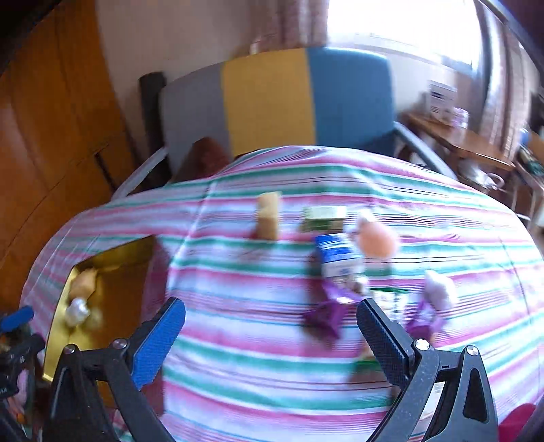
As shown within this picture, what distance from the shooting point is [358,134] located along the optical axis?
2.484 feet

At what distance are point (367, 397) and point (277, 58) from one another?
3.427 ft

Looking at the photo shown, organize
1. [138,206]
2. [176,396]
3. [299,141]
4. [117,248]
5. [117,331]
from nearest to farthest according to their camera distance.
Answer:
[176,396] < [117,331] < [117,248] < [138,206] < [299,141]

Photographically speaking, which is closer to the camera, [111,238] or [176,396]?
[176,396]

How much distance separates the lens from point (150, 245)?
0.323 m

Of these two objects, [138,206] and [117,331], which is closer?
[117,331]

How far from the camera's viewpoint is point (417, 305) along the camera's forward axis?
22.2cm

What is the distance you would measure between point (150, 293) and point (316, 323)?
0.215 m

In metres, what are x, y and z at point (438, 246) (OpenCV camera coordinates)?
(0.291, 0.015, 0.276)

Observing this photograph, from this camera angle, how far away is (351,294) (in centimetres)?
22.5

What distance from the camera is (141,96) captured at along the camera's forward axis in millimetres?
822

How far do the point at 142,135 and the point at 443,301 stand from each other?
1.693 m

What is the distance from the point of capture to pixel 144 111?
2.868ft

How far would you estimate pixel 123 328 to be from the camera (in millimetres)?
252

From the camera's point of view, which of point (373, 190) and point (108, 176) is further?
point (108, 176)

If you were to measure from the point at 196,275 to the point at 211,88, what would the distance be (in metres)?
0.870

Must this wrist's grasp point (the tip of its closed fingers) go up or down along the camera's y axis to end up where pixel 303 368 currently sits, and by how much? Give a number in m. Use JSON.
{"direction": "down", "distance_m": 0.109}

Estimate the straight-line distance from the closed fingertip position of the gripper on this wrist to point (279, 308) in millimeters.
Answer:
139

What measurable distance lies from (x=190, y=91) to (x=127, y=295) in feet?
3.069

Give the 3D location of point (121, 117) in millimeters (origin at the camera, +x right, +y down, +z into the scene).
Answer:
(-1059, -861, 1021)

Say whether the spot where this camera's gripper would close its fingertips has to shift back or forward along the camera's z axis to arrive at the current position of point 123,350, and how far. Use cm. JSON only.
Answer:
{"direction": "back", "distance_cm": 7.1}

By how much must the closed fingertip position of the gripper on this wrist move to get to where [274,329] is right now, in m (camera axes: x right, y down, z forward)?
(0.004, 0.075, 0.108)

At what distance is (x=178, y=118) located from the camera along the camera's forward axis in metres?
0.840

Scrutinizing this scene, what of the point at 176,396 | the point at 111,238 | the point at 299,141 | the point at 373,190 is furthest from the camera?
the point at 299,141

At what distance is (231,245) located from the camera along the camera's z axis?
0.342 m

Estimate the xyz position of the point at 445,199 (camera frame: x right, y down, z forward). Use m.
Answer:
(0.402, -0.088, 0.350)

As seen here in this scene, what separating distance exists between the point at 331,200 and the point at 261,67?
2.386ft
